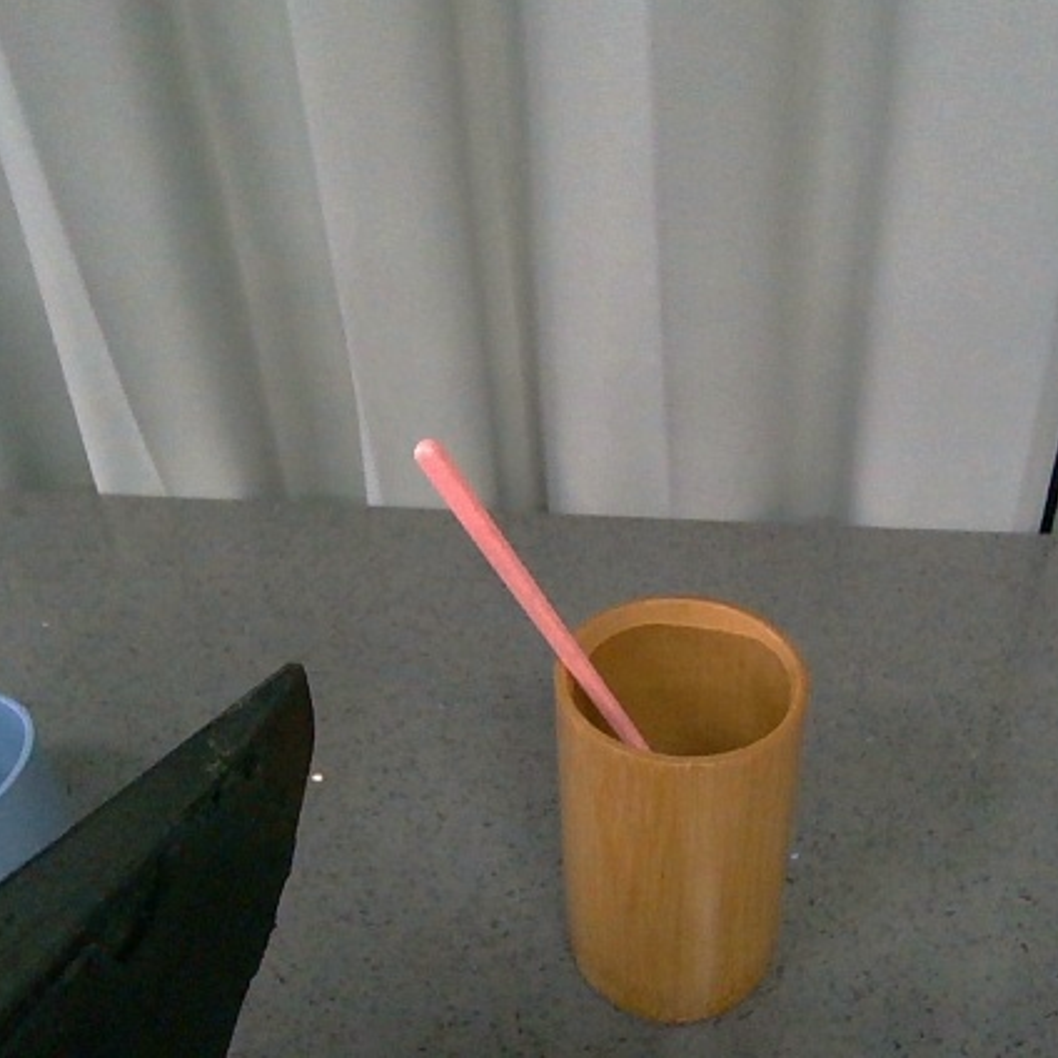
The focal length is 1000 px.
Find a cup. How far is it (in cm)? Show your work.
Pixel: (677, 832)
Edges: (562, 809), (792, 809)
Apparent size = 792 - 562 = 230 px
True size ~ 7.5 cm
Depth = focal length * true size / apparent size = 1000 * 7.5 / 230 = 32.6 cm
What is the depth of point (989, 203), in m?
0.52
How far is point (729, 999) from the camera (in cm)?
35.5
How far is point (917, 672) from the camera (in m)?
0.52
